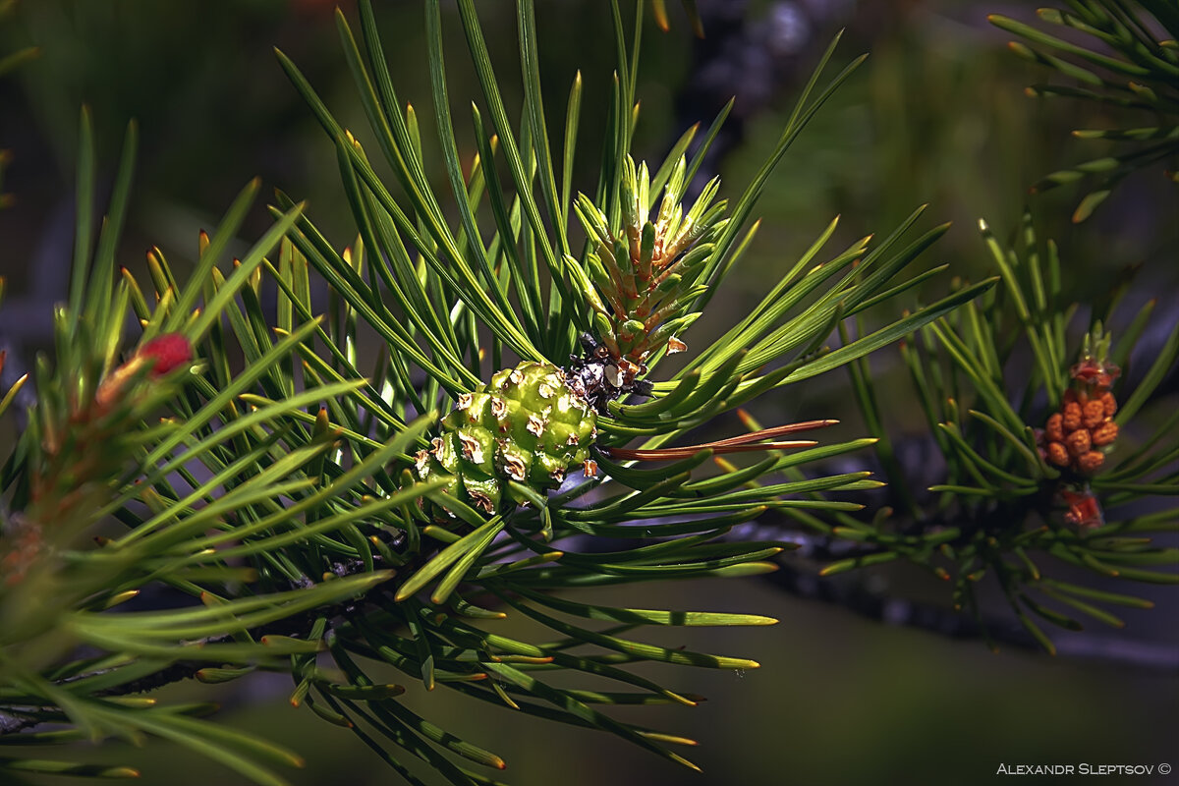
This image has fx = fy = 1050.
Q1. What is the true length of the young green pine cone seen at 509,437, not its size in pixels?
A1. 2.6 cm

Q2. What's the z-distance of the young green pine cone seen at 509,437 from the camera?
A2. 14.6 cm

